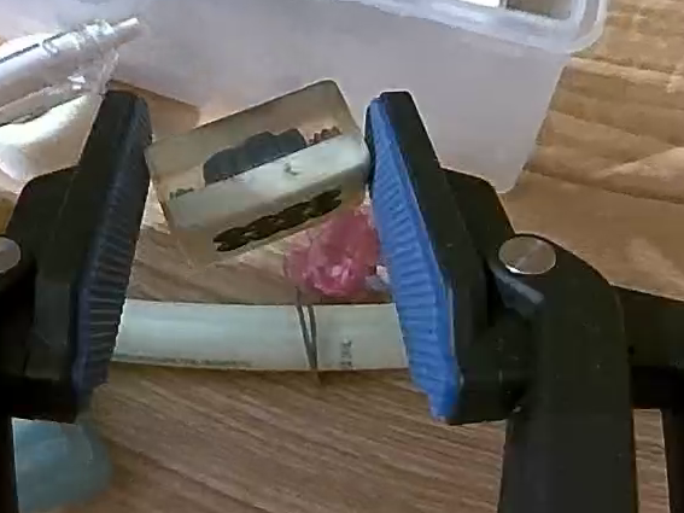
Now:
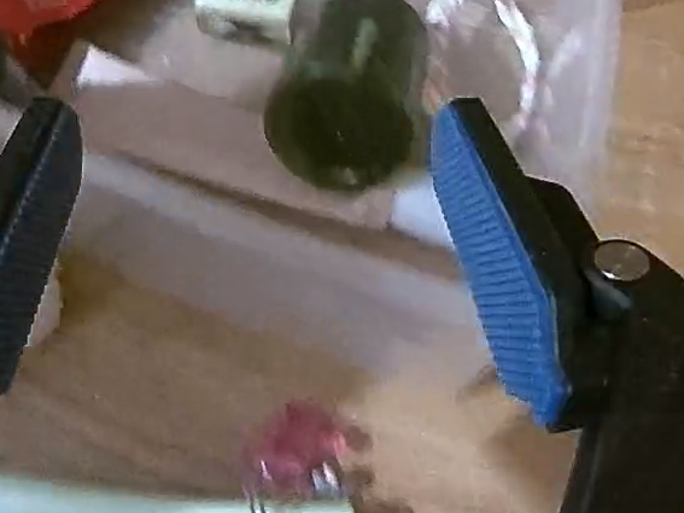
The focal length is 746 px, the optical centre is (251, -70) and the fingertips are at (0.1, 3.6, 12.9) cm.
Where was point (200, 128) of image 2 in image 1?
out of view
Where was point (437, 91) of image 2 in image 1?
out of view
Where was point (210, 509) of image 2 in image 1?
[257, 320]
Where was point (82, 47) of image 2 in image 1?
out of view
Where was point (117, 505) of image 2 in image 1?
[162, 322]
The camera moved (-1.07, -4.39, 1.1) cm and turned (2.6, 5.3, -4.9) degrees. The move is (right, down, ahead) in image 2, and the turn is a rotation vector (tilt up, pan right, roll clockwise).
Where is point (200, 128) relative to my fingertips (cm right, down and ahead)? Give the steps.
Same point in image 1: out of view, so can't triangulate
Depth by eye ≈ 22.9 cm
Right of the camera ≈ -1.6 cm
Down from the camera ≈ 6.3 cm
From the fingertips = (right, down, depth) - fingertips = (-1.6, 6.3, 22.9) - (0.1, 3.6, 12.9) = (-1.7, 2.7, 10.0) cm
Between the fingers? no
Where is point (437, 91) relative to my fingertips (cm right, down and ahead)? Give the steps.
Same point in image 1: out of view, so can't triangulate
Depth by eye ≈ 22.6 cm
Right of the camera ≈ 5.9 cm
Down from the camera ≈ 5.1 cm
From the fingertips = (right, down, depth) - fingertips = (5.9, 5.1, 22.6) - (0.1, 3.6, 12.9) = (5.8, 1.5, 9.7) cm
Between the fingers? no
